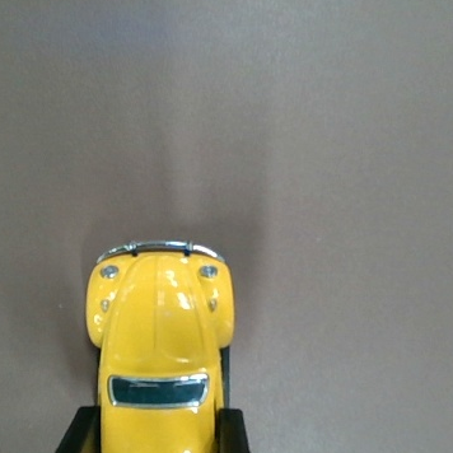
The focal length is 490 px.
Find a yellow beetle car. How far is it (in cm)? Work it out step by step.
Position in the image: (159, 313)
Edges: (98, 398), (225, 398)
Size in pixels = 225 - 98 = 127 px
Physical size ≈ 3.8 cm
Depth = focal length * physical size / size in pixels = 490 * 3.8 / 127 = 14.7 cm
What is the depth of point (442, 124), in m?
0.161
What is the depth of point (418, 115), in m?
0.160
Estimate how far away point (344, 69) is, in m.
0.157
